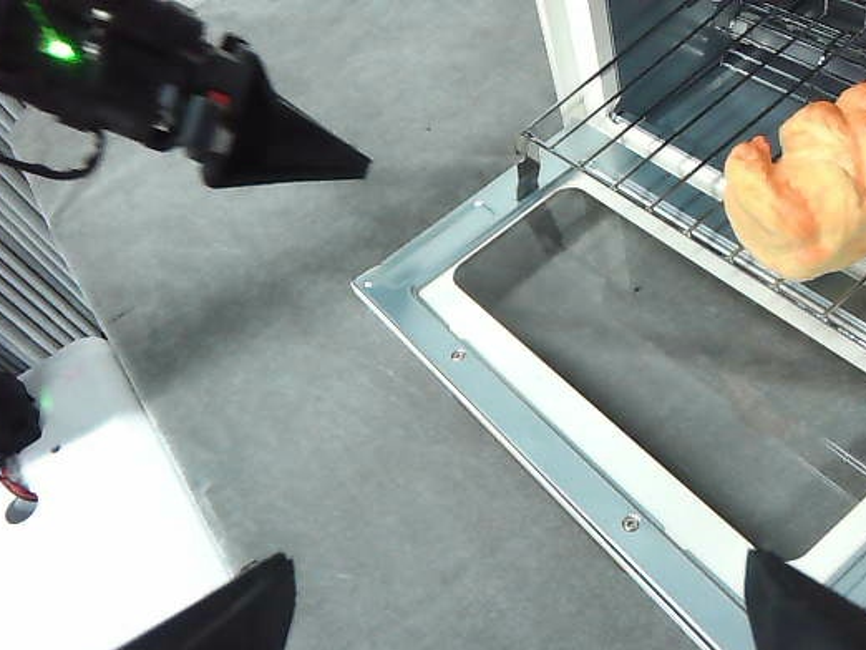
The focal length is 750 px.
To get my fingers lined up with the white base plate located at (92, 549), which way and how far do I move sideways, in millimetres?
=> 224 millimeters to the left
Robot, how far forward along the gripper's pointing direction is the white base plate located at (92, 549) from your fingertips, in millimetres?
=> 234 millimeters
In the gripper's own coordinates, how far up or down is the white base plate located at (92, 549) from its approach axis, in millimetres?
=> 145 millimeters down
